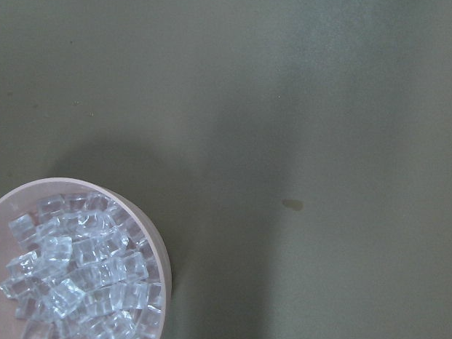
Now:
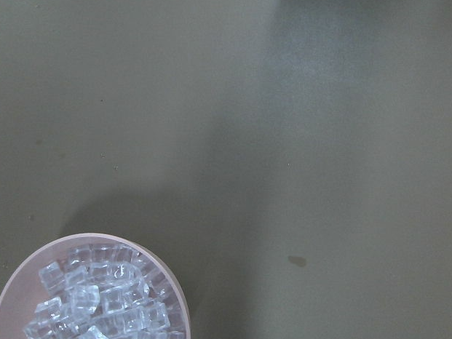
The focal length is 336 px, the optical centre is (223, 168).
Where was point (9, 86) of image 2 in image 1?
out of view
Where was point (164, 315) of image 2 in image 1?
[143, 266]
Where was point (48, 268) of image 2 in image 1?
[19, 220]
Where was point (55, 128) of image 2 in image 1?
[26, 77]
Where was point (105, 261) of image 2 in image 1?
[78, 211]
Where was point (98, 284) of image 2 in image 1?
[72, 236]
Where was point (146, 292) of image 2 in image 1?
[125, 243]
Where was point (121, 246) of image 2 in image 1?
[96, 195]
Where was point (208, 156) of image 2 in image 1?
[189, 95]
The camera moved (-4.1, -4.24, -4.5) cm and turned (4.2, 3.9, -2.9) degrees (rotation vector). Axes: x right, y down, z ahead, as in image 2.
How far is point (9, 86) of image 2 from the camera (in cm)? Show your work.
Same point in image 1: out of view, so can't triangulate
Estimated depth: about 46.9 cm
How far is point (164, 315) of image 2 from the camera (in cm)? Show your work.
Same point in image 1: (143, 266)
Lens distortion: small
Corrected for the turn = (143, 266) rotated by (-4.2, -3.9, 2.9) degrees = (110, 291)
Parallax in x = 110 - 164 = -54 px
Pixels from centre = 110 - 223 = -113 px
Depth = (focal length * move right - pixels from centre * move ahead) / parallax = (336 * (-4.1) - (-113) * (-4.5)) / (-54) = (-1377.6 - 508.5) / (-54) = -1886.1 / (-54) = 34.9 cm
